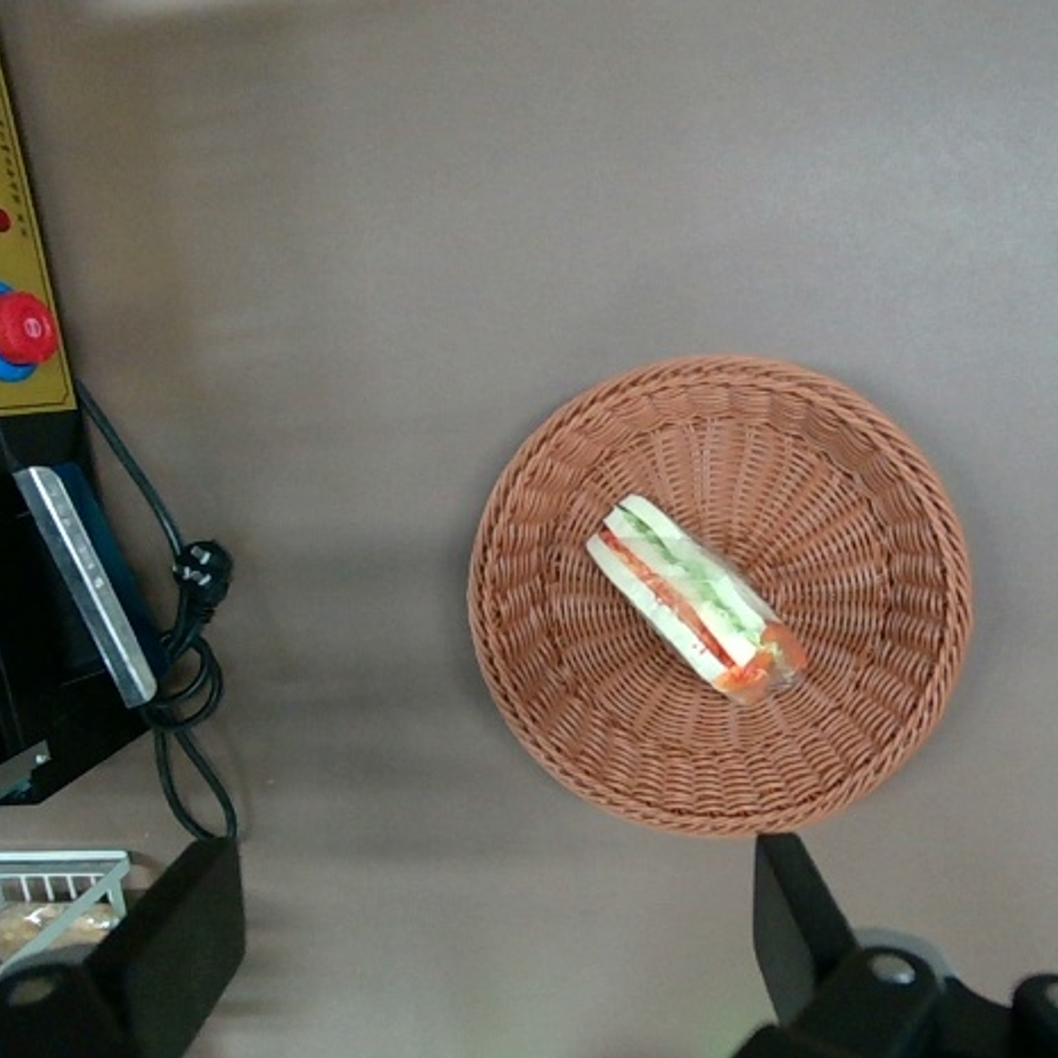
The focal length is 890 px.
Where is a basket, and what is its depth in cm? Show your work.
Location: (765, 456)
Endpoints: (469, 594), (968, 594)
Size in the image = 968 - 469 = 499 px
Actual size: about 29.0 cm
Distance from the camera = focal length * actual size / size in the image = 890 * 29.0 / 499 = 51.7 cm
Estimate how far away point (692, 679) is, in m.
0.567
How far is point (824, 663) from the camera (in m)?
0.561
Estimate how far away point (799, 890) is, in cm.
12.6
